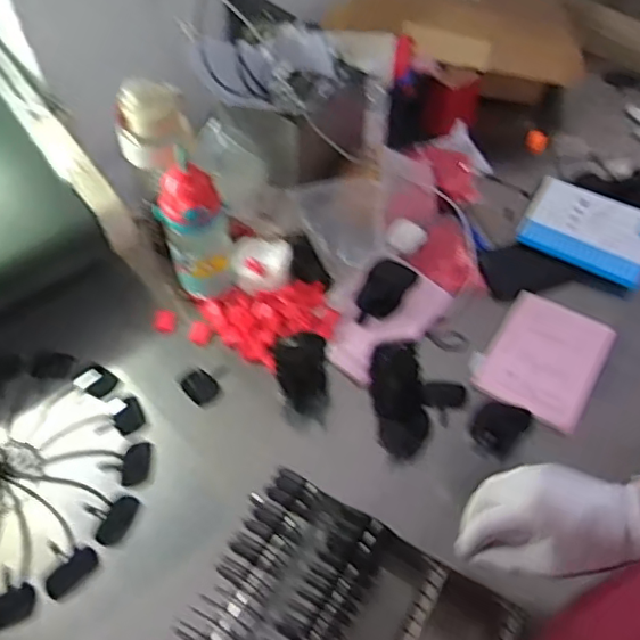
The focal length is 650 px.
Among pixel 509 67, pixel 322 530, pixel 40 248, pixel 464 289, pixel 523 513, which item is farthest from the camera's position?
pixel 509 67

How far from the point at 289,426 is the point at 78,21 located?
618mm

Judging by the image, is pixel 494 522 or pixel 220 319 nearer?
pixel 494 522

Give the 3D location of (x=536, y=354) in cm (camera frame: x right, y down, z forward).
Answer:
(28.0, 4.5, 84.0)

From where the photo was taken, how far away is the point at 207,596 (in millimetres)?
583

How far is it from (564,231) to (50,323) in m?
0.728

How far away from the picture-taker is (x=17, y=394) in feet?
2.699

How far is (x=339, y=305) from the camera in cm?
86.8

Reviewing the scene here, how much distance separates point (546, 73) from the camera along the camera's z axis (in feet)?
4.066

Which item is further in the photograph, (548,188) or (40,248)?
(548,188)

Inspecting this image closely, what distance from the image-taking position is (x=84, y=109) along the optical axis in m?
0.918

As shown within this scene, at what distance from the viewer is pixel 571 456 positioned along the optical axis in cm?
72.9

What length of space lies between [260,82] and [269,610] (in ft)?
2.155

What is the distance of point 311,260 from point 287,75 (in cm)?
24.4

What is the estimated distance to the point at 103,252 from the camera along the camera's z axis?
85.0cm

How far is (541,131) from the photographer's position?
1.101m

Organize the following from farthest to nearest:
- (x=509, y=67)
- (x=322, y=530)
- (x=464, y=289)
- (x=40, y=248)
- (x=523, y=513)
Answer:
(x=509, y=67), (x=464, y=289), (x=40, y=248), (x=322, y=530), (x=523, y=513)

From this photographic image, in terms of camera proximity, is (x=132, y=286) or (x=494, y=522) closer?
(x=494, y=522)

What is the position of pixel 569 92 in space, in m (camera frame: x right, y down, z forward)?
(0.449, -0.408, 1.170)

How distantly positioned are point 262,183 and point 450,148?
1.100 feet

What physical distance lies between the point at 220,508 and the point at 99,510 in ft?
0.435

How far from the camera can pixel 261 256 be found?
2.903ft

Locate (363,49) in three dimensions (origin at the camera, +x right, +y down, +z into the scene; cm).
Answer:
(6.6, -40.5, 97.7)
